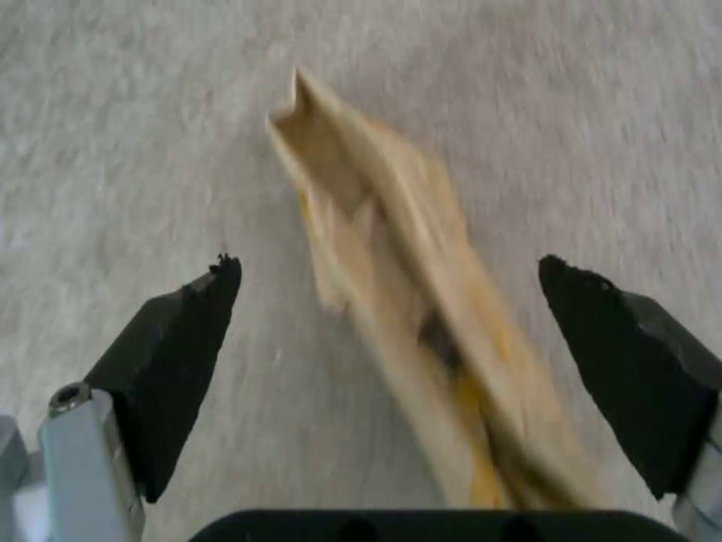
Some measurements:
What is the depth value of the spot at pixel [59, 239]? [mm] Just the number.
202
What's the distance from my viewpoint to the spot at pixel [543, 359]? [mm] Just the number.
197
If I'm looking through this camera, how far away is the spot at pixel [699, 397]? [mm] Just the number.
71
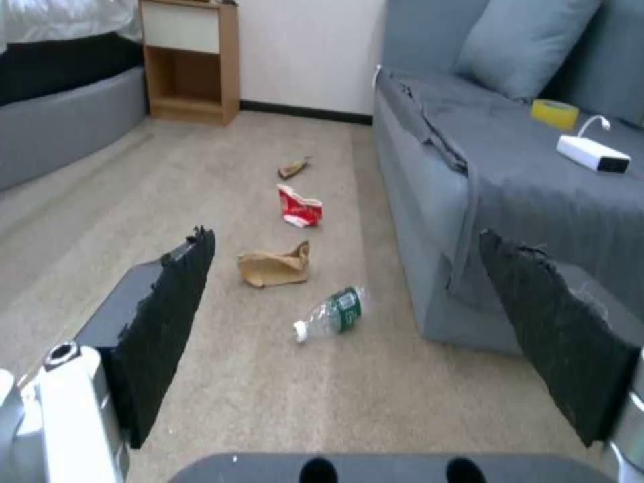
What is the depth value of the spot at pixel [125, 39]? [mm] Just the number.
1537
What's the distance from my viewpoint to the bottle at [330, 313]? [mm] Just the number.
716
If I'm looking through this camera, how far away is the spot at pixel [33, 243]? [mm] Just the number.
852
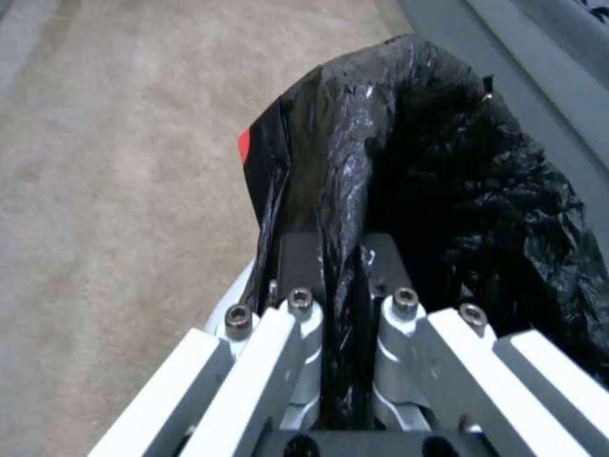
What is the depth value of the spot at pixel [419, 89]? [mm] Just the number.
156
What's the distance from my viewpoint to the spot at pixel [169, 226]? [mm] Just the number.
511
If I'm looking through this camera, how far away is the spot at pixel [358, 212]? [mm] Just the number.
106
